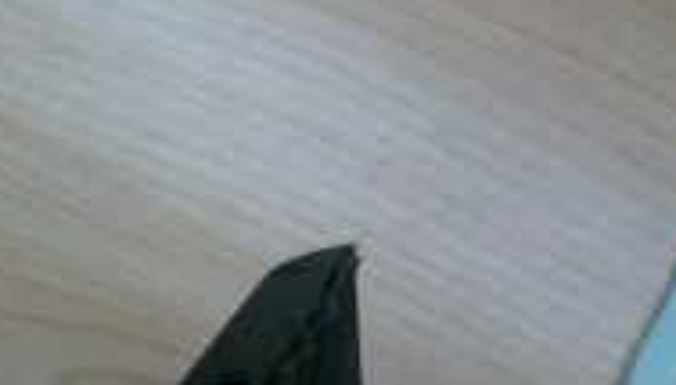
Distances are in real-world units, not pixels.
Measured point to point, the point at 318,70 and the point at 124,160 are 5.0cm apart.
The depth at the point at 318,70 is 20.0cm.
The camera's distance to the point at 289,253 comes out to 18.9cm.
